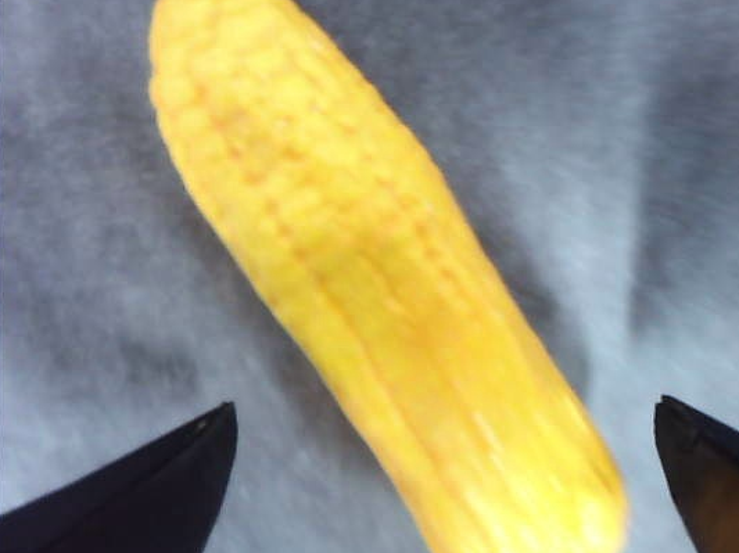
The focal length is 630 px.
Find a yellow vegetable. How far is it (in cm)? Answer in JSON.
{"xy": [334, 209], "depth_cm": 10.5}
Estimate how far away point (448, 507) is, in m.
0.110
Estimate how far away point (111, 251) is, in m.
0.139
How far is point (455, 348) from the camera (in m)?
0.108
